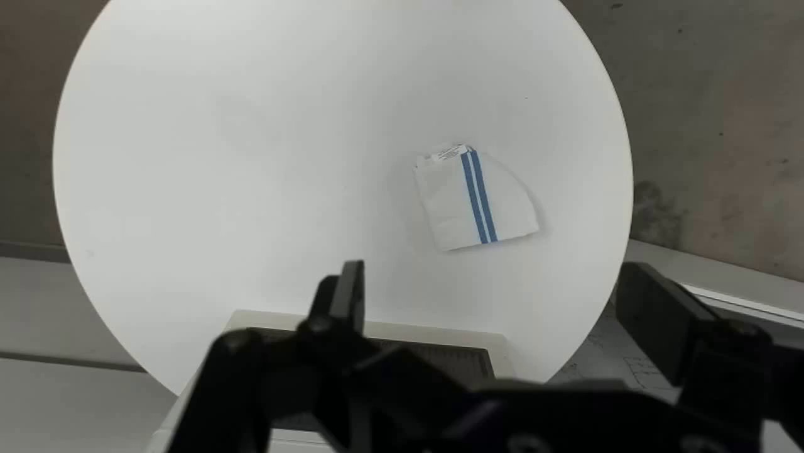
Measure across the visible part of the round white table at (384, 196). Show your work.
Actual size: about 89.4 cm
Edge pixels: (55, 196), (630, 196)
Size in pixels = 630 - 55 = 575 px
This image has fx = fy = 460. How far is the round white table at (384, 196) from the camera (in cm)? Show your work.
Distance from the camera = focal length * actual size / size in pixels = 460 * 89.4 / 575 = 71.5 cm
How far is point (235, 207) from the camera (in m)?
0.72
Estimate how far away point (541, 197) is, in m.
0.70
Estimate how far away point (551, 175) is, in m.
0.69
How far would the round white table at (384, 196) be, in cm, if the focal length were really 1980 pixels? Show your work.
Distance from the camera = focal length * actual size / size in pixels = 1980 * 89.4 / 575 = 307.8 cm
